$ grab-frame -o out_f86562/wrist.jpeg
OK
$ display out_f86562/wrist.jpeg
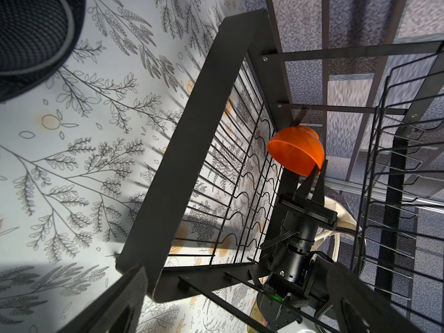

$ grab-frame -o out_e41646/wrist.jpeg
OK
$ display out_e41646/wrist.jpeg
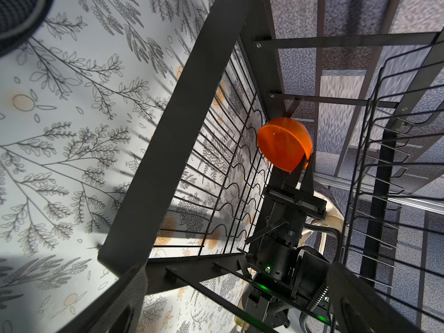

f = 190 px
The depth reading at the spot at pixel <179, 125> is 6 inches.
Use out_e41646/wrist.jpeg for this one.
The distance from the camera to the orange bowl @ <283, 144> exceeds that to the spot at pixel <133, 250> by 8 inches.
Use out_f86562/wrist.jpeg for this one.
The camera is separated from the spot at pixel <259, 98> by 15 inches.
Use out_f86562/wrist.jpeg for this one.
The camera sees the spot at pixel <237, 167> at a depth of 14 inches.
